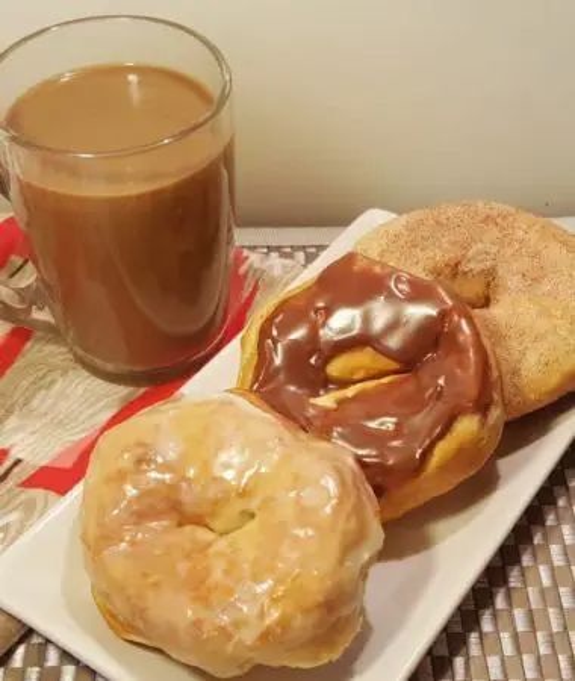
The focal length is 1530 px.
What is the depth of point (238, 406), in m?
0.503
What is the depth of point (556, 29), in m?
0.635
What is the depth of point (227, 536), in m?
0.486
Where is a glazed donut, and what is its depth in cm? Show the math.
Position in the image: (382, 377)
Edges: (276, 301), (487, 456)
Span in the image = sqrt((487 - 276)**2 + (456 - 301)**2) = 262 px
Real span ~ 9.0 cm
Distance from the camera = focal length * real span / span in the image = 1530 * 9.0 / 262 = 52.6 cm
